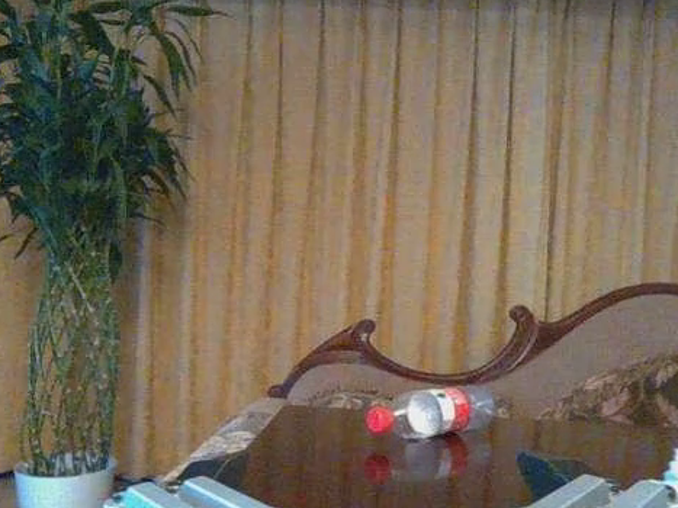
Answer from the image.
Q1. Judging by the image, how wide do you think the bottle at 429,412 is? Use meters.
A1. About 0.063 m, judging by the image.

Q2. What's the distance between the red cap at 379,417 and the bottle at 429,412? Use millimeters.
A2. That's roughly 87 mm.

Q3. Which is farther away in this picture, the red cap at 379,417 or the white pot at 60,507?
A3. The white pot lies farther out.

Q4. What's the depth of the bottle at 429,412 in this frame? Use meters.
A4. I'd estimate 0.758 m.

